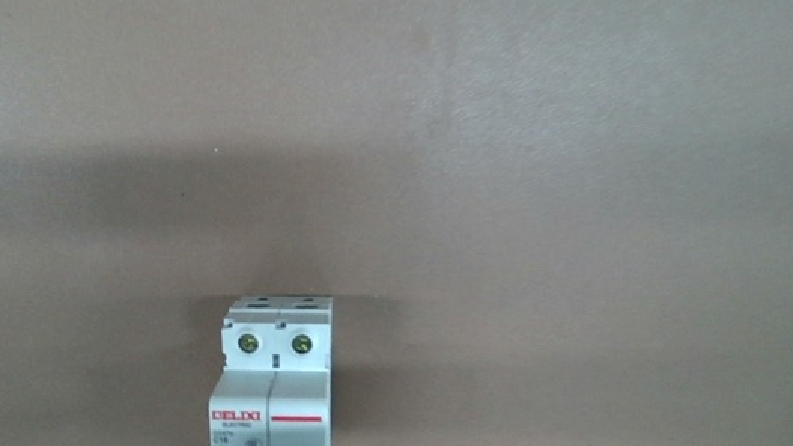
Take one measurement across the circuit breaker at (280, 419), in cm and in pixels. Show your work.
True span ~ 3.8 cm
Endpoints: (209, 419), (331, 420)
Apparent span = sqrt((331 - 209)**2 + (420 - 419)**2) = 122 px
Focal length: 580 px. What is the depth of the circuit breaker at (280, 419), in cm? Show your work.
Depth = focal length * true span / apparent span = 580 * 3.8 / 122 = 18.1 cm
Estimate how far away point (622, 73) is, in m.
0.21
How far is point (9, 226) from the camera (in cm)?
22.9
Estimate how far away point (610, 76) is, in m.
0.21
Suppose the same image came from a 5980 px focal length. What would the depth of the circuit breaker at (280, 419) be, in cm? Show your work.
Depth = focal length * true span / apparent span = 5980 * 3.8 / 122 = 186.3 cm
